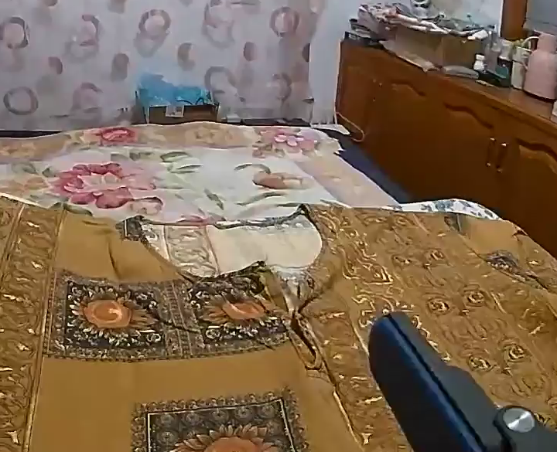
Taking 0.3 m as the threshold, is the point at (149, 259) beyond it from the camera? Write 1 for yes and 0 for no.
1

Looking at this photo, what's the depth of the point at (21, 4)? Measure in meters.
1.58 m

Please estimate how far the point at (374, 243) lies from the point at (425, 63). Measure in meters.
1.50 m

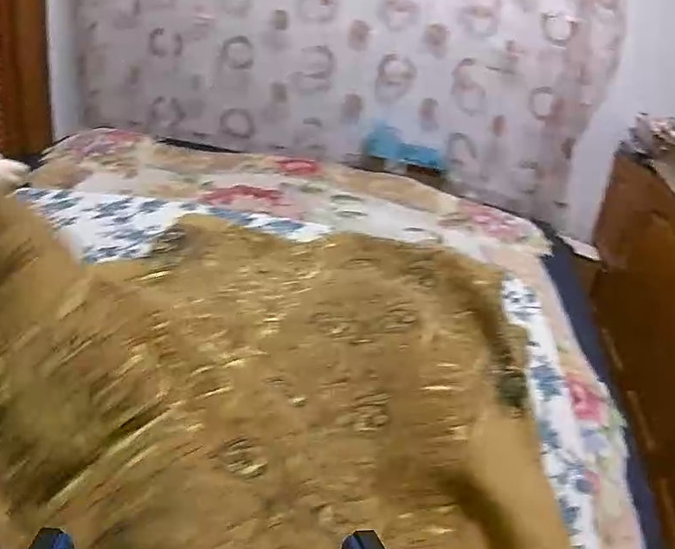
Taking 0.4 m as the threshold, is the point at (399, 511) beyond it from the camera? Write 1 for yes and 0 for no.
0

Looking at this photo, what's the depth of the point at (640, 142)? Measure in meters.
1.76 m

Please estimate how far the point at (640, 142) lies from the point at (205, 170). Measure in meters.
1.55 m

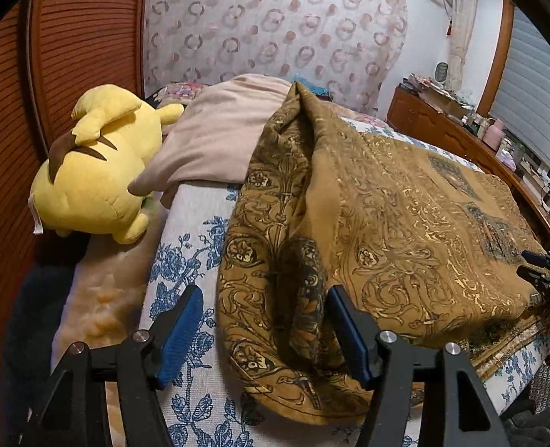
Taking 0.1 m as the threshold, is the point at (321, 124) beyond it from the camera? Write 1 for yes and 0 for no.
1

Looking at this photo, what's the depth of the point at (95, 284)? Measure in meters.
0.29 m

Please estimate how far the point at (398, 196) lies from the point at (332, 187). Measure in meters.
0.10 m

